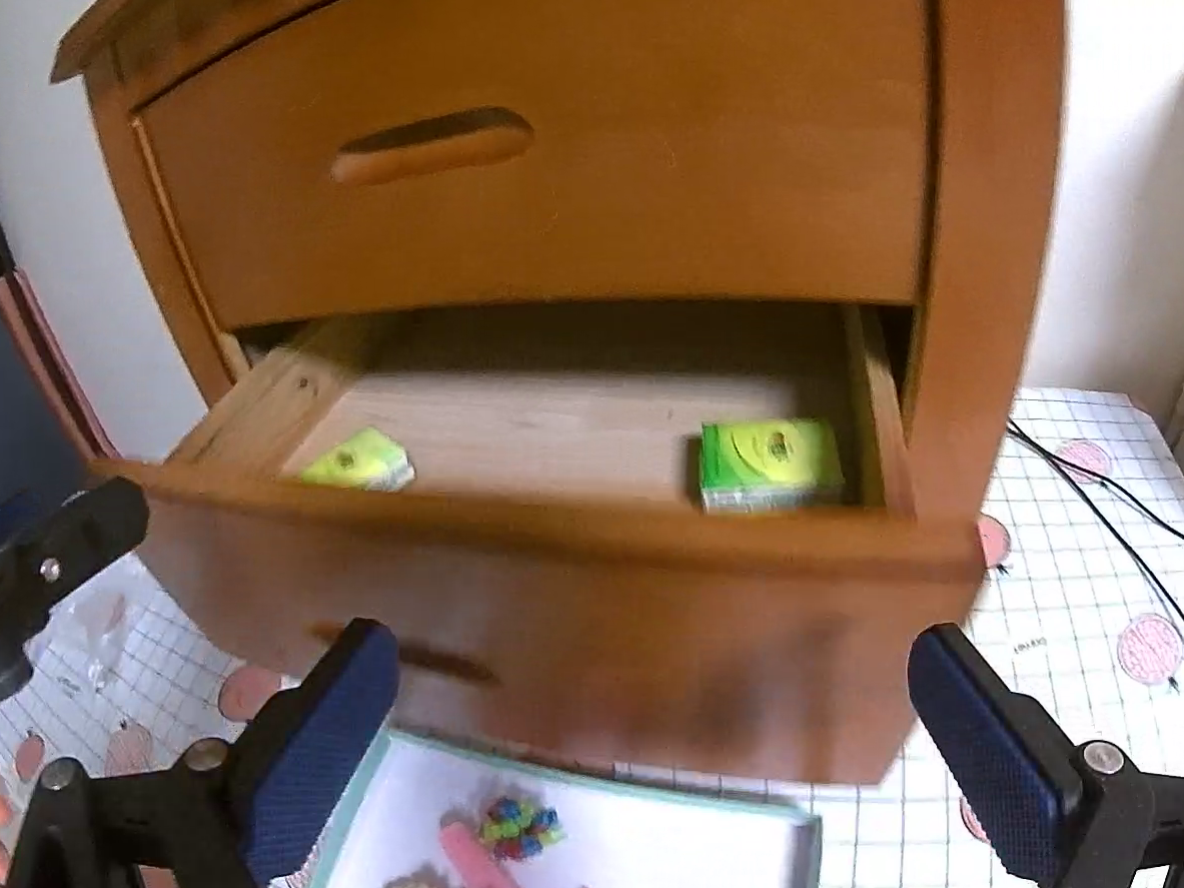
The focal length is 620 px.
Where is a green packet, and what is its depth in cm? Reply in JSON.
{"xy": [751, 463], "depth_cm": 27.7}
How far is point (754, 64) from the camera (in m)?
0.174
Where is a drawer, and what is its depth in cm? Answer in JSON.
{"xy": [663, 105], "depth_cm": 19.0}
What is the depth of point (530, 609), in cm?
17.0
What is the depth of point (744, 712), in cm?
18.9
